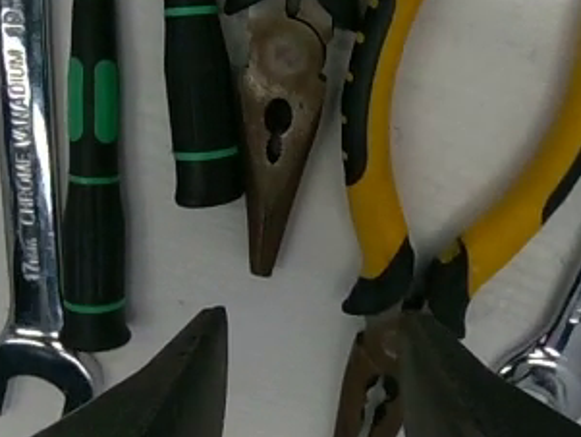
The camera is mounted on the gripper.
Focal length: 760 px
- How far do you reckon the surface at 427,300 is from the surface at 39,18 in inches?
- 5 in.
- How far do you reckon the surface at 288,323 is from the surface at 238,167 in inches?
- 2 in.
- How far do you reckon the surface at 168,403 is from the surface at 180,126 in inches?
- 4 in.
